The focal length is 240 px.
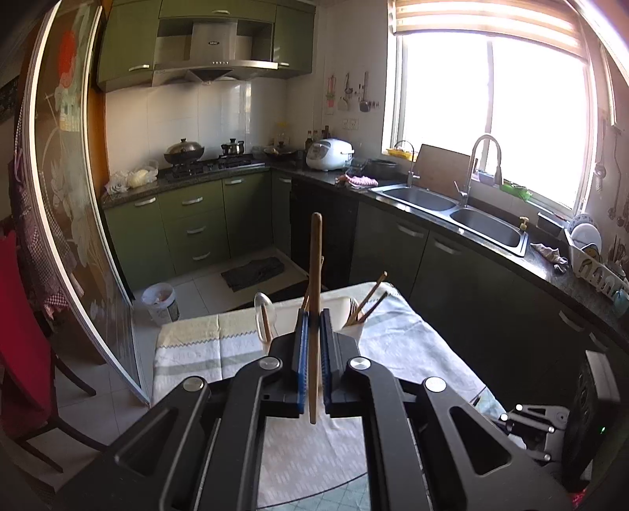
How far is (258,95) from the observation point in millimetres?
1863

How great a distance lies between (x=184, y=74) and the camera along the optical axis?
4.062 feet

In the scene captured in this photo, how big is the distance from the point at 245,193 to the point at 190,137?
0.763m

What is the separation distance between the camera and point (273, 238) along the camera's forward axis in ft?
6.738

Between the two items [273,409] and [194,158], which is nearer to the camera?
[273,409]

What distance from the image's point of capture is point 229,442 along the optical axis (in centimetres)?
4.2

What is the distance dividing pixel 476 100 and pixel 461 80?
0.168 m

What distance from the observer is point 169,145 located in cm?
159.3

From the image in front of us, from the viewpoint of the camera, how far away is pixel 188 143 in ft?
4.751

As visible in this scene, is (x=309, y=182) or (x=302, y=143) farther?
(x=302, y=143)

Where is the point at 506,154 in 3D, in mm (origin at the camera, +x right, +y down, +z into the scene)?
(1107, -589, 951)

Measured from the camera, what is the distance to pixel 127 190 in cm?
125.9

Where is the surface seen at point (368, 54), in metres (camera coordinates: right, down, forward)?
(0.415, -1.506, 1.282)

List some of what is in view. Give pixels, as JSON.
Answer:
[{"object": "light wooden chopstick", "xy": [315, 283]}]

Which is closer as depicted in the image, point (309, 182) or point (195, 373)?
point (195, 373)

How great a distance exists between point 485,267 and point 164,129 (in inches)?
89.79

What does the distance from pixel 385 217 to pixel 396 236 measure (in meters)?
0.099

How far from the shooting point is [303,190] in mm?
1492
